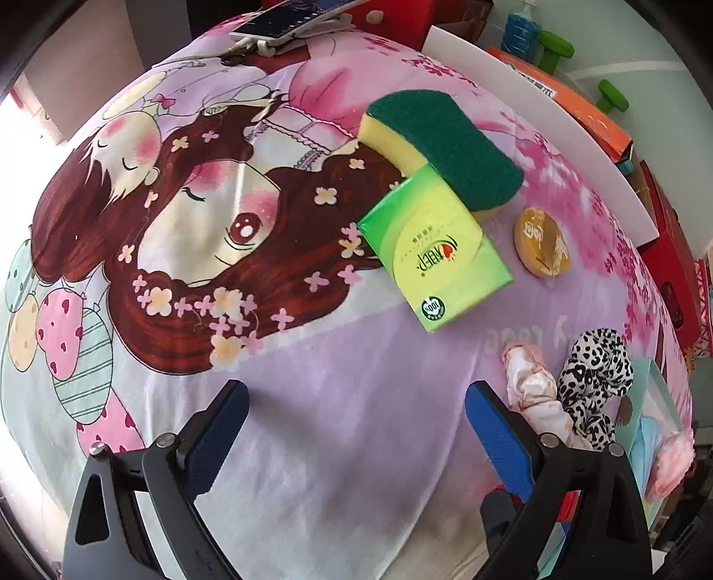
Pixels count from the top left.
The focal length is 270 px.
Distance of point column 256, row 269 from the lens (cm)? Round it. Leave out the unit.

13

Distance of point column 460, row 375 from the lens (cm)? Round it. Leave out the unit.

13

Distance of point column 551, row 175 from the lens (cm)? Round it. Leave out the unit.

19

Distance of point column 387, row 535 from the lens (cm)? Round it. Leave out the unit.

11

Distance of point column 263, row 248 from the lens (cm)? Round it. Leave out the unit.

13

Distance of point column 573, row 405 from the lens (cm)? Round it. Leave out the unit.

12

